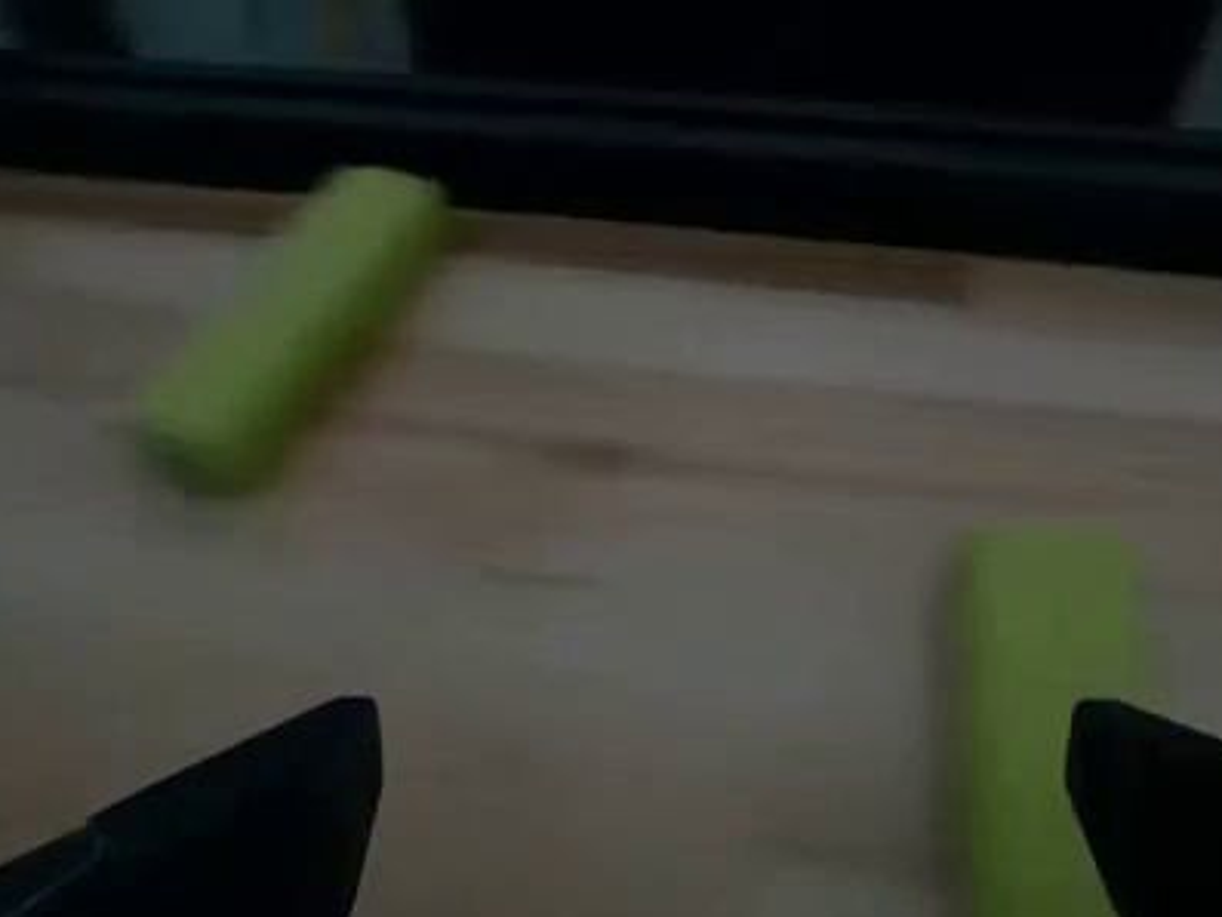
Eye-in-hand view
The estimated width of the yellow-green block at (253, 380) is 2.5 cm.
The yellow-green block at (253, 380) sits 18.0 cm from the camera.
